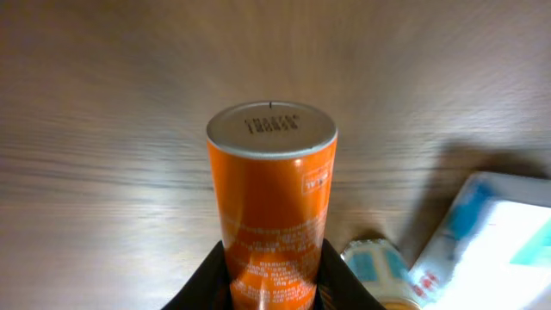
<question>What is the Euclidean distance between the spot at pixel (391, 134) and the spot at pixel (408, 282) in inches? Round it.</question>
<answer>3 inches</answer>
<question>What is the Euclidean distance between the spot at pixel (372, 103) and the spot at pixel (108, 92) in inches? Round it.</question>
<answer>5 inches</answer>
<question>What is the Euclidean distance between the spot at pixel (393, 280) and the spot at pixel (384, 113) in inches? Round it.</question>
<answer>3 inches</answer>
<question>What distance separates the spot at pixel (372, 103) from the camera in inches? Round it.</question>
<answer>5 inches</answer>
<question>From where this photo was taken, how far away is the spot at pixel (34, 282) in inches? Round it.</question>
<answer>9 inches</answer>
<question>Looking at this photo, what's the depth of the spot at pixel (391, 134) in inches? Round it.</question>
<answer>6 inches</answer>
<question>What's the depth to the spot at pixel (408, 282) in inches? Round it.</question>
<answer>6 inches</answer>
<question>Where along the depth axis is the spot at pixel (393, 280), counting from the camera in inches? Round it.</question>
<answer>6 inches</answer>
